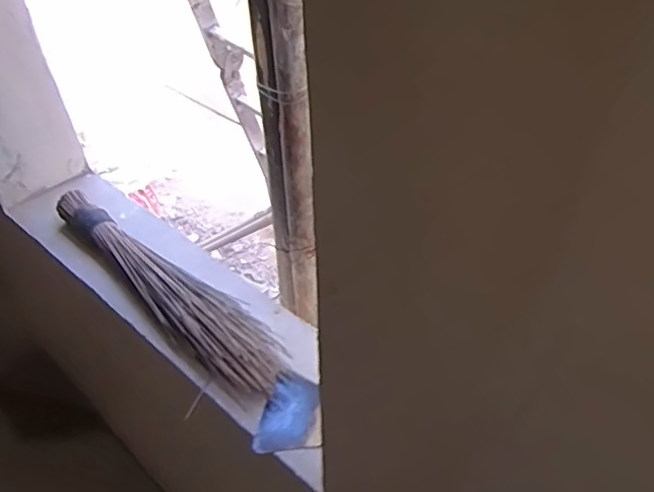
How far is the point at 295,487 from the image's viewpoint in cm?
166.1

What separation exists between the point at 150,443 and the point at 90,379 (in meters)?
0.259

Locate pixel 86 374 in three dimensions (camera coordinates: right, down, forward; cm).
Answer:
(-70.5, 37.7, 168.8)

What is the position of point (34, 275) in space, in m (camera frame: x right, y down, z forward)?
(-0.824, 0.084, 1.616)

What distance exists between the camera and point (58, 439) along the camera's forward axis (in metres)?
1.680

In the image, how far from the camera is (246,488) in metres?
1.681

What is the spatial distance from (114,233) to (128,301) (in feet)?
0.381

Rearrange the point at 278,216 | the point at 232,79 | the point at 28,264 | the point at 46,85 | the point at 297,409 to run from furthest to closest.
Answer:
1. the point at 232,79
2. the point at 28,264
3. the point at 46,85
4. the point at 278,216
5. the point at 297,409

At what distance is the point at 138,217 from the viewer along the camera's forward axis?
1.013 metres

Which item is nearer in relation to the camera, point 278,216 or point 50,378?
point 278,216

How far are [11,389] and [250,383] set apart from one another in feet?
4.085

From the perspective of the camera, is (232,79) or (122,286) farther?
(232,79)

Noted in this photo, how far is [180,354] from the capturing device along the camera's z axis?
801 millimetres

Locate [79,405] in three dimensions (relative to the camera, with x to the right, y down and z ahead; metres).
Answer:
(-0.727, 0.467, 1.689)

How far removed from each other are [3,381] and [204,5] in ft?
3.968

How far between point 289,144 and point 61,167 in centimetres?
57.2

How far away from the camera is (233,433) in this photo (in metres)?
1.704

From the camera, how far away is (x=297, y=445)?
0.708m

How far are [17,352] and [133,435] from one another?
1.347 feet

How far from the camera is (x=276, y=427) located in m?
0.731

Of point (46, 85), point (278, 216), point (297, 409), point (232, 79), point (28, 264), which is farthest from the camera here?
point (232, 79)

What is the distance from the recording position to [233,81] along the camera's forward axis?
1.837 m

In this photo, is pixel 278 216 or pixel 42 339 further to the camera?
pixel 42 339
